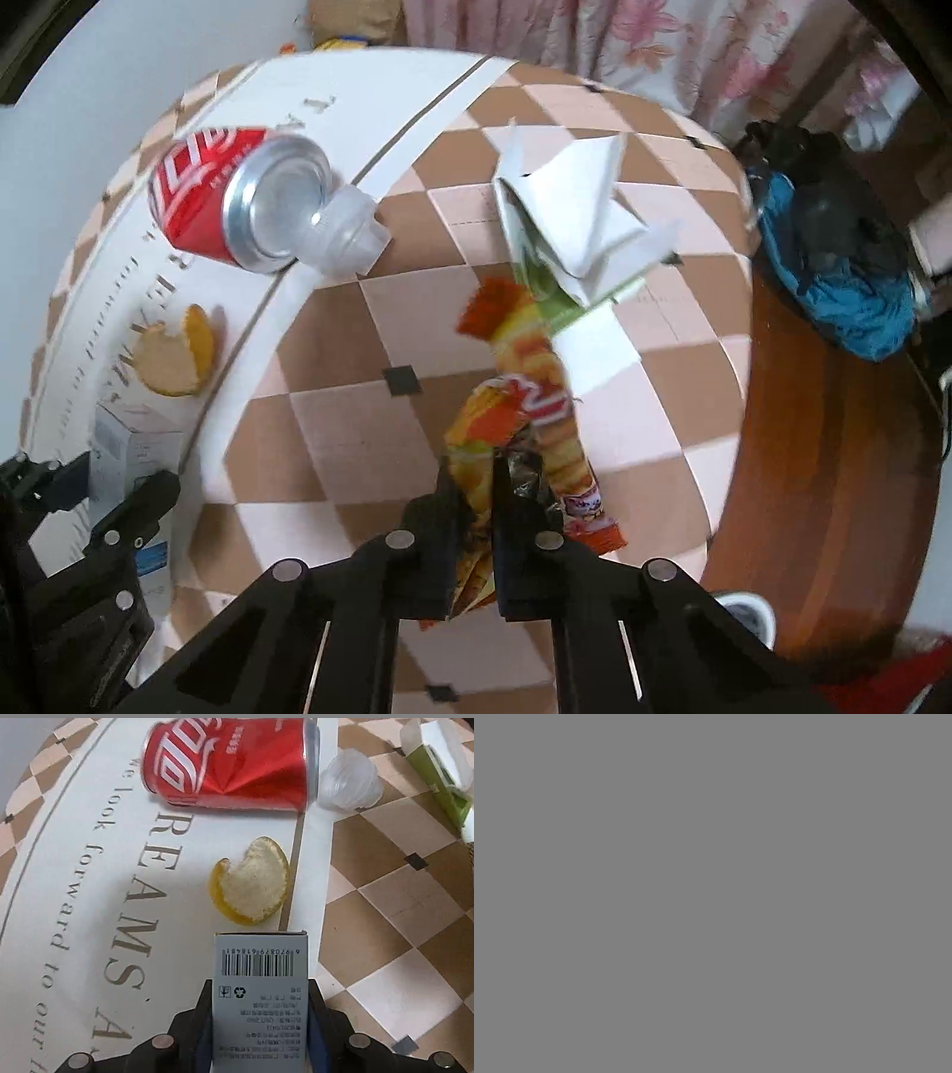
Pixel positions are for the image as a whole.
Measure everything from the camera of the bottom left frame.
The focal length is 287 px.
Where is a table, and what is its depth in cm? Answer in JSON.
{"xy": [374, 923], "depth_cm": 15.8}
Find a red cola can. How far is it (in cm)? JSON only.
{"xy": [231, 762], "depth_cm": 14.4}
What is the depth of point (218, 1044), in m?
0.091
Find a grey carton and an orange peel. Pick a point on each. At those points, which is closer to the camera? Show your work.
Grey carton: pixel (259, 1044), depth ≈ 9.1 cm
Orange peel: pixel (252, 888), depth ≈ 15.3 cm
Depths: 9.1 < 15.3
Closer to the camera: grey carton
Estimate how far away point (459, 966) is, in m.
0.146
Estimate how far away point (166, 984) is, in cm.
15.2
